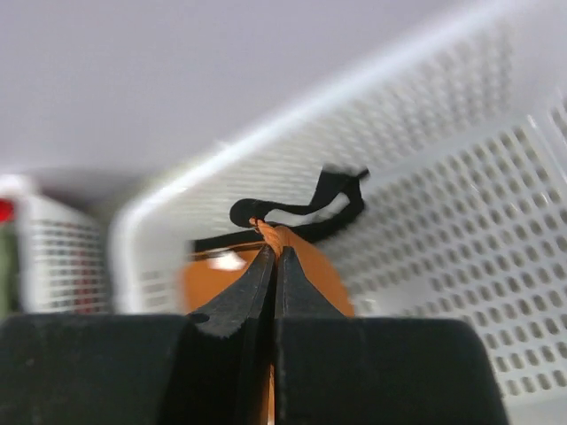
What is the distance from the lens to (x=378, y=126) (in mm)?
229

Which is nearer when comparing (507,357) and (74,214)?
(507,357)

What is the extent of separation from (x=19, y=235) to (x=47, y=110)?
0.163 meters

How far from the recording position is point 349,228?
0.295 meters

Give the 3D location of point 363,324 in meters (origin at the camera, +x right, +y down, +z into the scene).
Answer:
(0.007, 0.011, 0.034)

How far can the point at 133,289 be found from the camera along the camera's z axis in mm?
260

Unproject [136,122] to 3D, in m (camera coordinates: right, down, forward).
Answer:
(-0.134, -0.077, 0.303)

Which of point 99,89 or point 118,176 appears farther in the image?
point 118,176

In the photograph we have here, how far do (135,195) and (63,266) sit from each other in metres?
0.109

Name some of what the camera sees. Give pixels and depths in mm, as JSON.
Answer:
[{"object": "dark strap", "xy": [306, 208], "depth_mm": 299}]

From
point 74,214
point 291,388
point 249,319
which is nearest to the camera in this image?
point 291,388

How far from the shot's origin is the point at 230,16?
0.212 m

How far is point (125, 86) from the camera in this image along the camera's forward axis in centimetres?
25.3

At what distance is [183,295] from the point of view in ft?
0.951

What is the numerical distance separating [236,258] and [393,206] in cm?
13.8

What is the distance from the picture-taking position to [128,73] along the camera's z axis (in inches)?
9.50

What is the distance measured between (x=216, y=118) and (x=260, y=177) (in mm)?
108

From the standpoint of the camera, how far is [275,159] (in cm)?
23.5
